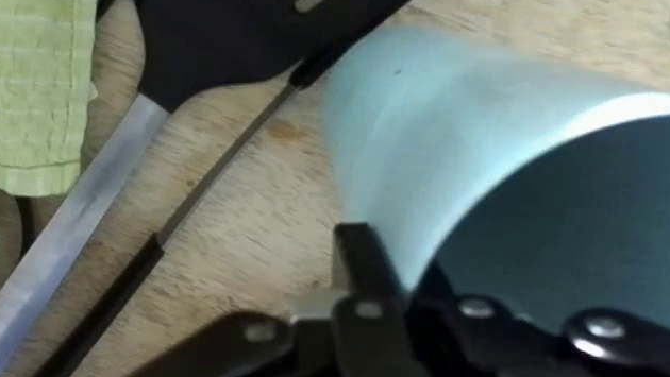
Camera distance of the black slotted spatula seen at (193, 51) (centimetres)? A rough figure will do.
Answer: 27
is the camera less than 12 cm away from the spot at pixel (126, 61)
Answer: no
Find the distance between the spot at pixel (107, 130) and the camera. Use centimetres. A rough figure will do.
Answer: 28
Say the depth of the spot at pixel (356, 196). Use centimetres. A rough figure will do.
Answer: 19
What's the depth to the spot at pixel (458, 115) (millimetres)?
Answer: 166
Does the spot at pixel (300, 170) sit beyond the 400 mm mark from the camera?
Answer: no
